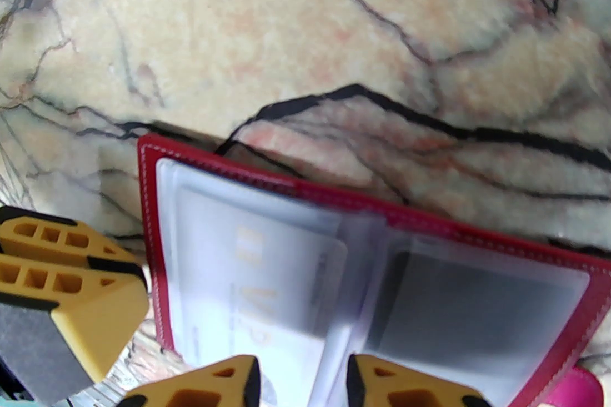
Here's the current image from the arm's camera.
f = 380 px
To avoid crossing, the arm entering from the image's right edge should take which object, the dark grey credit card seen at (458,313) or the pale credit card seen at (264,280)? the dark grey credit card
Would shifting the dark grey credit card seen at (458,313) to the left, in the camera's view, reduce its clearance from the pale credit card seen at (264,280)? yes
